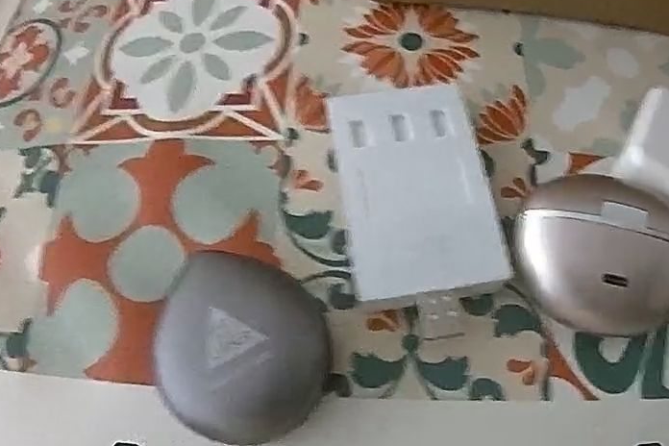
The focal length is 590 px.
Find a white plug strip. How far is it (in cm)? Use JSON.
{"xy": [422, 219], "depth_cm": 18.4}
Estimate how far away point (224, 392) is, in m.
0.156
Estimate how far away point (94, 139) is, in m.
0.208
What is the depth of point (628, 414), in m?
0.182
